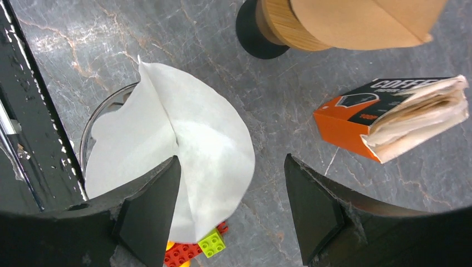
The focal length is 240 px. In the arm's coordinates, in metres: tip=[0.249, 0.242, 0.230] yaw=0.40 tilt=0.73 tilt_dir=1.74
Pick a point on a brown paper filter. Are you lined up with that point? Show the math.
Brown paper filter: pixel (353, 24)
Spot straight below the gripper: (230, 158)
Gap right in the picture ~ 0.088 m
Gap up in the picture ~ 0.089 m
Picture right, in the arm's axes = (cos(yaw), sin(yaw)) = (cos(0.40), sin(0.40)) = (0.921, 0.389)
Picture up, in the arm's axes = (-sin(yaw), cos(yaw)) = (-0.389, 0.921)
Move = gap right * picture right + gap up * picture up = 0.088 * (0.921, 0.389) + 0.089 * (-0.389, 0.921) = (0.046, 0.116) m
Goal = tip + move = (0.249, 0.242) + (0.046, 0.116) = (0.295, 0.358) m
Length of the move = sqrt(0.046**2 + 0.116**2) = 0.125 m
Lined up (within 0.02 m)? 0.125 >= 0.02, so no
